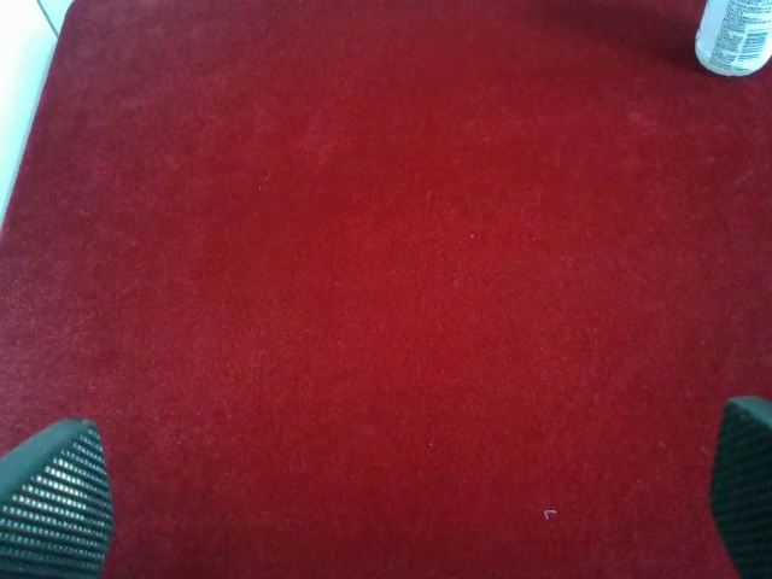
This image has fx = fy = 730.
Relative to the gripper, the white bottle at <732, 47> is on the right.
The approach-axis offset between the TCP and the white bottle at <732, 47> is 389 millimeters.
